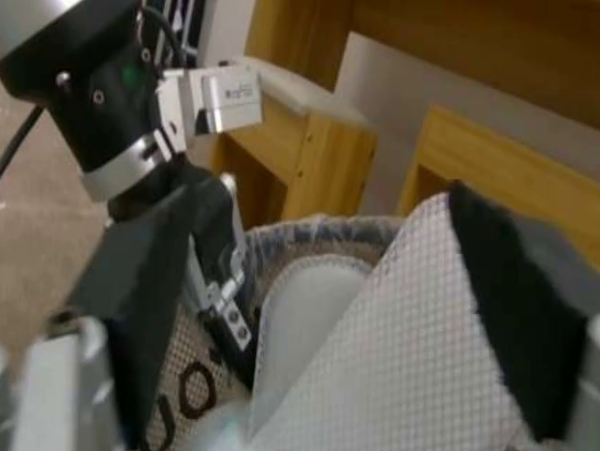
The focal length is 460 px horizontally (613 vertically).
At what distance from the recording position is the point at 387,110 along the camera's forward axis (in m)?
1.536

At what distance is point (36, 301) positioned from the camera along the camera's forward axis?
2.854 ft

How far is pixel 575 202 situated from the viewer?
75.1cm

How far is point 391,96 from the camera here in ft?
5.005

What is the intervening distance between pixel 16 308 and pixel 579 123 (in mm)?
1283

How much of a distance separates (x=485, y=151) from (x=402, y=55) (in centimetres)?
69.7

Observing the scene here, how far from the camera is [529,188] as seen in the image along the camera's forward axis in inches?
31.46

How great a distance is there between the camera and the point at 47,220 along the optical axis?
1117mm

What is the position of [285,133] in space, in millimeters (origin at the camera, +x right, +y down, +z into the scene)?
(-32, -150, 994)

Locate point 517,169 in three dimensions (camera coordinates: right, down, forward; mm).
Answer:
(383, -75, 814)

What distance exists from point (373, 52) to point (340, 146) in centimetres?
67.2

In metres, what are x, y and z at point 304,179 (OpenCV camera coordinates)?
(0.010, -0.072, 0.962)

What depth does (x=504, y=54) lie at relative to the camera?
3.924ft

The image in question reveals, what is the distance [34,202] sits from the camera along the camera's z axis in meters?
1.176

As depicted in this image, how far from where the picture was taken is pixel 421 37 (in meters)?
1.338
